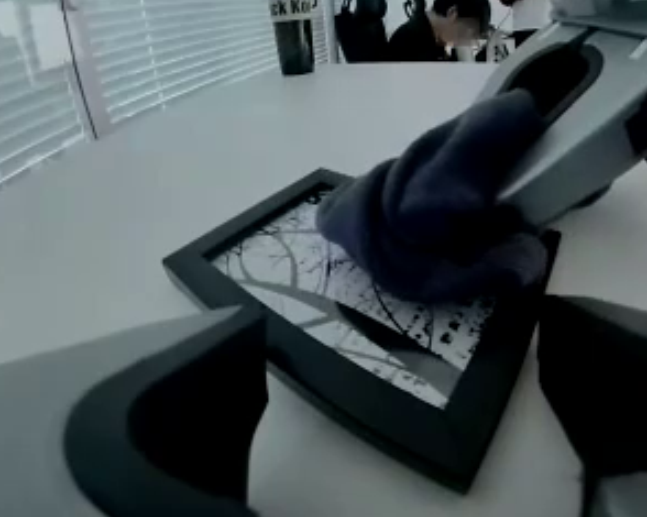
In this image, is point x=100, y=40 over 200 mm away from the camera? (Y/N)

Y

Which is the closer of the two, point x=362, y=386 or point x=137, y=298?

point x=362, y=386

How much distance separates the camera from the cloth @ x=434, y=216?

112 mm

Which is nearer to us in this shot, point x=141, y=267 or point x=557, y=203?

point x=557, y=203

what depth is point x=643, y=108 at

73 mm

Now find how far the cloth @ x=434, y=216 is from point x=159, y=161.

304 mm

Distance of point x=557, y=203 relative to point x=643, y=108?

49 mm

Find the distance between point x=159, y=161 and the camera.

321 mm

